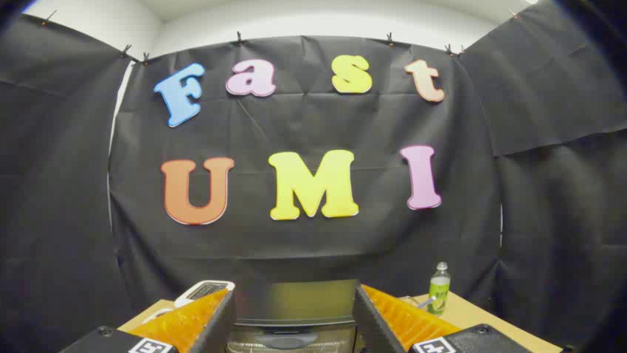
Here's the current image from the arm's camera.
Prompt: Checking: how far is the point at [192, 151] from my camera right now?
[A] 67.5 centimeters
[B] 137.0 centimeters
[C] 195.1 centimeters
[D] 96.2 centimeters
Response: D

Prompt: What's the camera's distance to the point at [127, 120]?
[A] 44.1 centimeters
[B] 93.0 centimeters
Response: B

Prompt: Please report the distance between the lens and the point at [332, 127].
[A] 104.1 centimeters
[B] 24.5 centimeters
[C] 50.5 centimeters
[D] 11.9 centimeters
Response: A

Prompt: Compared with the point at [147, 343], is the point at [288, 28] closer to the camera?
[A] No
[B] Yes
Response: A

Prompt: Estimate the distance between the camera and the point at [321, 91].
[A] 108.7 centimeters
[B] 23.2 centimeters
[C] 50.2 centimeters
[D] 235.4 centimeters
Response: A

